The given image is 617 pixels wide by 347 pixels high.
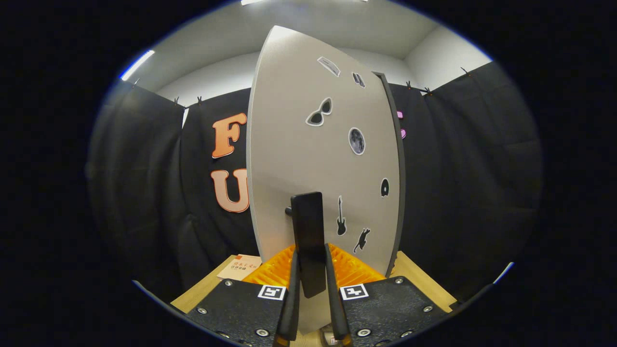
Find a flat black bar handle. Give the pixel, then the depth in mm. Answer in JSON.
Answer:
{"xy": [309, 236], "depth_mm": 133}

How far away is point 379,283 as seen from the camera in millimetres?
64

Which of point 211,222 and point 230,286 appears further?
point 211,222

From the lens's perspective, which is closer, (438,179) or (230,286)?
(230,286)

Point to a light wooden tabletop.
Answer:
(203, 291)

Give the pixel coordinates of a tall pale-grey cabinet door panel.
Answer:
[299, 144]

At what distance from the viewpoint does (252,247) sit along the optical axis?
829mm

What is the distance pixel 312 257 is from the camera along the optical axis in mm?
133

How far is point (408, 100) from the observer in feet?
2.795

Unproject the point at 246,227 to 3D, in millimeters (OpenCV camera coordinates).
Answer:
(-380, 318, 821)

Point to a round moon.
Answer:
(357, 140)

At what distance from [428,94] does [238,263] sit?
5.702 ft

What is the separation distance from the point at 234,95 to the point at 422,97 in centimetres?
135.2

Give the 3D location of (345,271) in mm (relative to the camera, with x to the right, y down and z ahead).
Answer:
(23, 74, 92)

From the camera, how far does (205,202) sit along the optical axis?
0.832 metres

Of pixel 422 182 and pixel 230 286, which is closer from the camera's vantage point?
pixel 230 286

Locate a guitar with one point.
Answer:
(341, 217)

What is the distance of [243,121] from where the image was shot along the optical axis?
800 mm

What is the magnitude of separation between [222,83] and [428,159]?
5.344ft

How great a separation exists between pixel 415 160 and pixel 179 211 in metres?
1.593

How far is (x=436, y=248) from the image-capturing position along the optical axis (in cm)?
81.4

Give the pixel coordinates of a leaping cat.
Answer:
[361,239]

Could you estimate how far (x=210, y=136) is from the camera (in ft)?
2.692
